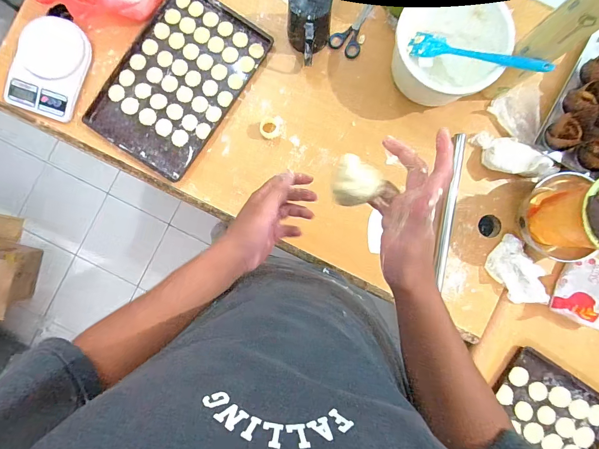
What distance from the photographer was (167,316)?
356 mm

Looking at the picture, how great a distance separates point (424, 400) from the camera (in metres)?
0.350

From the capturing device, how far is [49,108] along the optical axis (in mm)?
688

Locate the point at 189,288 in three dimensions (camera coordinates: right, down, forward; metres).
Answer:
(-0.124, 0.072, 0.367)

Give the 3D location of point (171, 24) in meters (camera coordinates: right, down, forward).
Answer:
(-0.279, -0.436, 0.708)

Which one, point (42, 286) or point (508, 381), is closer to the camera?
point (508, 381)

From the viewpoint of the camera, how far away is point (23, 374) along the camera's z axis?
26.4cm

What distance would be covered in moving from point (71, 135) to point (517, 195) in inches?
37.47

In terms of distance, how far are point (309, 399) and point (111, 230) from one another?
154.4cm

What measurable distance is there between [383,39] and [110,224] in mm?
1361

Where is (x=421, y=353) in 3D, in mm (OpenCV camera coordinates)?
(133, 139, 353)

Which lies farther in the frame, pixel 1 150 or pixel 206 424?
pixel 1 150

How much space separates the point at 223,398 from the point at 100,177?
1.509m

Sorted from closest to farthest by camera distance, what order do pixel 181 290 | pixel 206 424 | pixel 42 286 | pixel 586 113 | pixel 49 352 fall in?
pixel 206 424 → pixel 49 352 → pixel 181 290 → pixel 586 113 → pixel 42 286

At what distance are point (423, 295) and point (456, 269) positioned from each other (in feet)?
1.408

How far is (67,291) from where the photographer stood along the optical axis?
1.446m

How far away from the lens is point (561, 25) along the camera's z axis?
496mm

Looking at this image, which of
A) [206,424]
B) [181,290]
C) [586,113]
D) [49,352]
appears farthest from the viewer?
[586,113]

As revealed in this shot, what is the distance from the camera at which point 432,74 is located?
0.691 metres

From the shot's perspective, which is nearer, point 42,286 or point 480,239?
point 480,239

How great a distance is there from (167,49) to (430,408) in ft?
2.628

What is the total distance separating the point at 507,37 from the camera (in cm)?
61.4

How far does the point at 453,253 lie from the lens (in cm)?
69.5
